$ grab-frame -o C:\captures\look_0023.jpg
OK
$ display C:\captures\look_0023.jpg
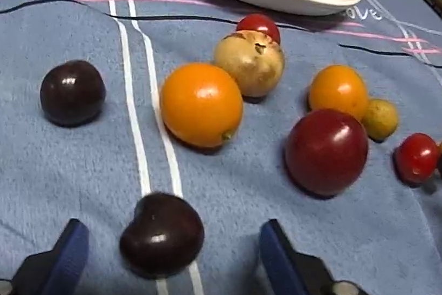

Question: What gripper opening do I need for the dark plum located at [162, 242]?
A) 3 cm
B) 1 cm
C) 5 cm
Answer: A

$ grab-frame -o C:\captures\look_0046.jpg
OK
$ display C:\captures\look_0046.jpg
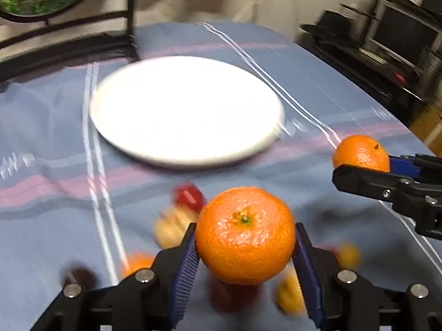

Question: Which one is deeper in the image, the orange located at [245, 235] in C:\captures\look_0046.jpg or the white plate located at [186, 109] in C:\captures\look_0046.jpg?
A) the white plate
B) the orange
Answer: A

